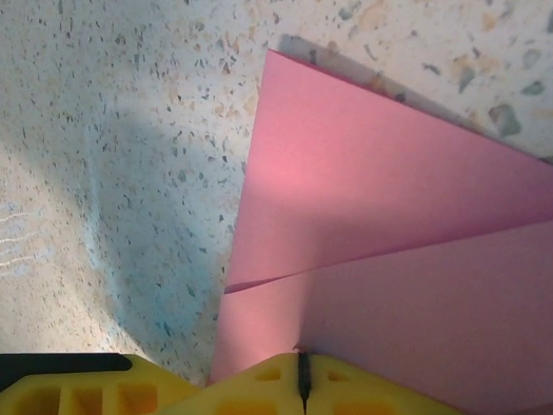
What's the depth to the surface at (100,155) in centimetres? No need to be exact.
About 15cm
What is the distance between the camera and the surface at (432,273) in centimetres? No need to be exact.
About 7cm
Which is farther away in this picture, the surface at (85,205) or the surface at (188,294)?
The surface at (85,205)
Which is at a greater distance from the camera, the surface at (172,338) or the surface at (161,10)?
The surface at (172,338)
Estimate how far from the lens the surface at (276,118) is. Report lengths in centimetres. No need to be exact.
About 8cm
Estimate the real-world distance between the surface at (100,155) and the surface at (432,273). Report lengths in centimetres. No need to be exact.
About 13cm
